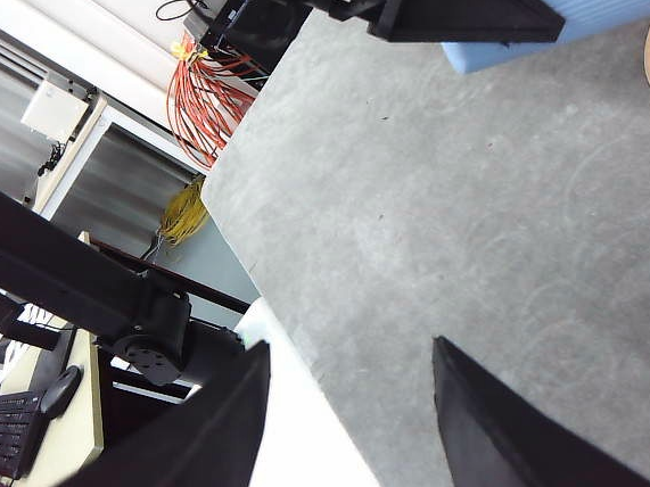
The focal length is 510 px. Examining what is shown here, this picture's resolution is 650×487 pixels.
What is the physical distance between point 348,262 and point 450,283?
13.2 centimetres

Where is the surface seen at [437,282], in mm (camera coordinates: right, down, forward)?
(89, 31, 404)

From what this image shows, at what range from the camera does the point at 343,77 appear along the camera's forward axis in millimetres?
679

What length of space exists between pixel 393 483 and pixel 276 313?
0.799ft

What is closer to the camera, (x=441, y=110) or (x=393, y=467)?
(x=393, y=467)

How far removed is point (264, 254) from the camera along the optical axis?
635 millimetres

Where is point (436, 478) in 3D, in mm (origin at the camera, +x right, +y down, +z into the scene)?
(72, 152, 335)

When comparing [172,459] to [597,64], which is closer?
[172,459]

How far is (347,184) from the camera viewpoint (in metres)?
0.56

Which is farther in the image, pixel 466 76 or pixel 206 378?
pixel 206 378

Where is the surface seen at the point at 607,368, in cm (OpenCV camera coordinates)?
(15.8, 7.0, 28.3)

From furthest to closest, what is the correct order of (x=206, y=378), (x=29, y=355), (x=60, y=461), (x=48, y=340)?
(x=29, y=355)
(x=48, y=340)
(x=60, y=461)
(x=206, y=378)

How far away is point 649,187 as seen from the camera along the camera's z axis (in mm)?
307

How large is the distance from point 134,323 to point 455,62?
353mm

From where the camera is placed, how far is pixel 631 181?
31.8cm

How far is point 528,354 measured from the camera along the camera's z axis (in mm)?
322

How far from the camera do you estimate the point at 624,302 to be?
0.29 meters

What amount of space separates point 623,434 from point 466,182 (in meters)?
0.23

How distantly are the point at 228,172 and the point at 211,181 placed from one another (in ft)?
0.18

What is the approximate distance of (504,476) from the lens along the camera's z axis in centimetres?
7.9

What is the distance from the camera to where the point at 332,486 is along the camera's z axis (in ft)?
1.31

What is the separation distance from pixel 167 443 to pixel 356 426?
0.35 m

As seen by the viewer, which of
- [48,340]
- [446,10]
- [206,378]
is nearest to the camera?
[446,10]
